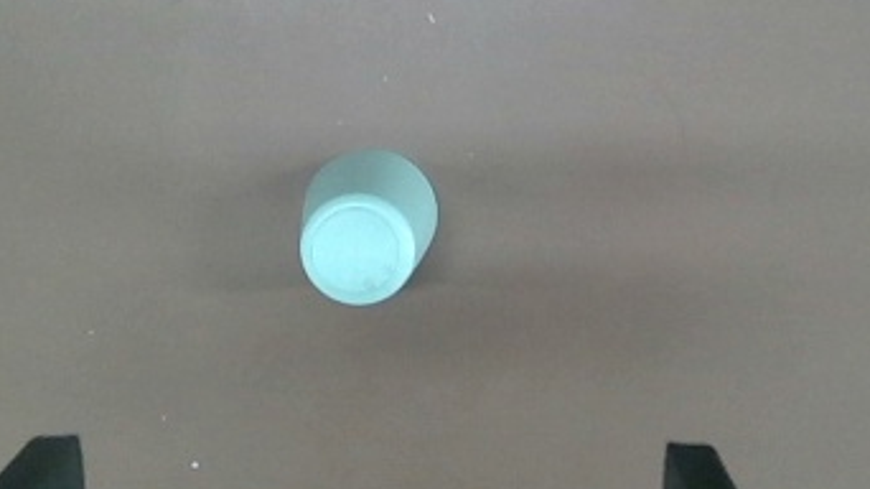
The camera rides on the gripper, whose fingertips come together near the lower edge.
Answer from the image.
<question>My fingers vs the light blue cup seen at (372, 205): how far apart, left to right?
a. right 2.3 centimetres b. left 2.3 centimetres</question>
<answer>b</answer>
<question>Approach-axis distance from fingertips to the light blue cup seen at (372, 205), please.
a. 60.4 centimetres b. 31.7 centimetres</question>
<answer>b</answer>
